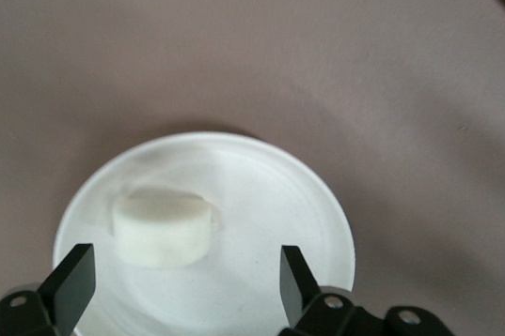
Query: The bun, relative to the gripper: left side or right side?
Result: left
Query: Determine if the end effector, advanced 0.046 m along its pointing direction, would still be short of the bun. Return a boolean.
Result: true
